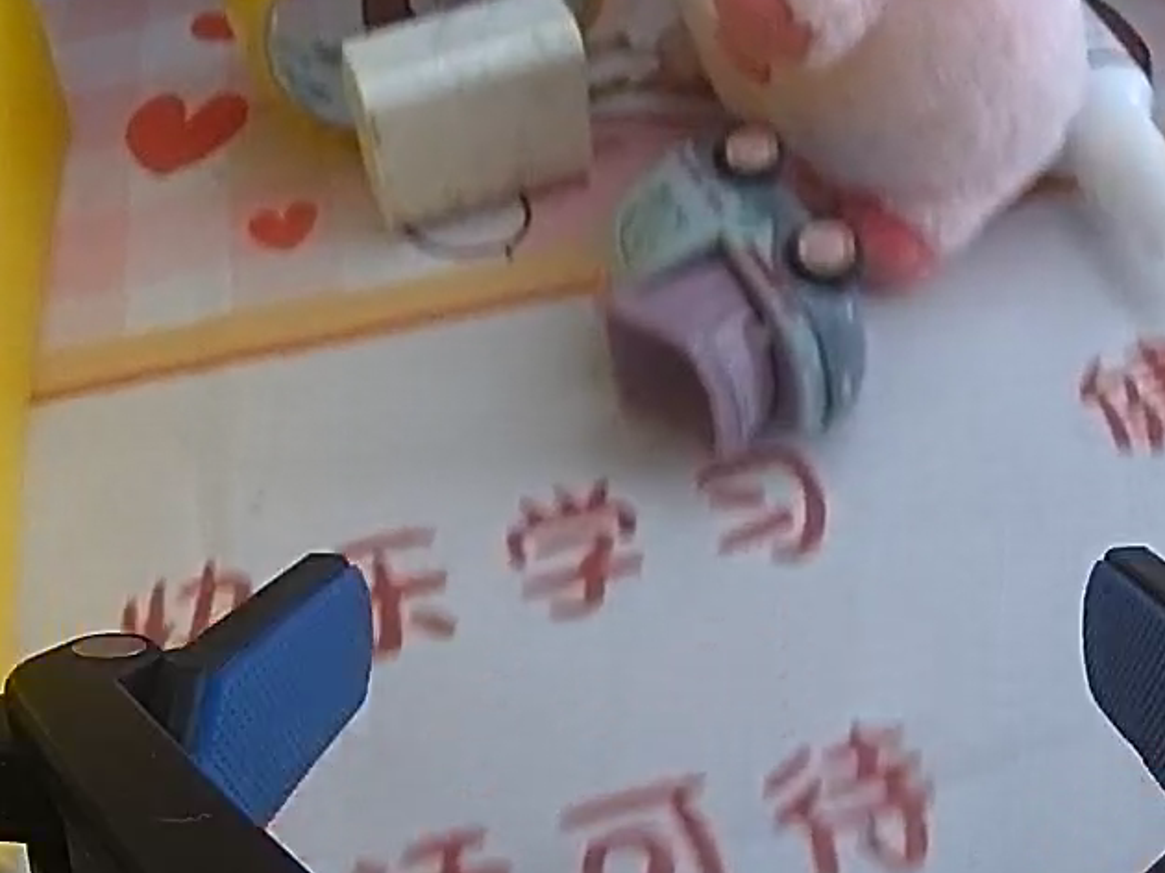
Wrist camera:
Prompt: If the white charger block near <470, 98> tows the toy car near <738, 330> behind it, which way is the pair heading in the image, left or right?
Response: Left.

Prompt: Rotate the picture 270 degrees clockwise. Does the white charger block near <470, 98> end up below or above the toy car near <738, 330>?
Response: Below.

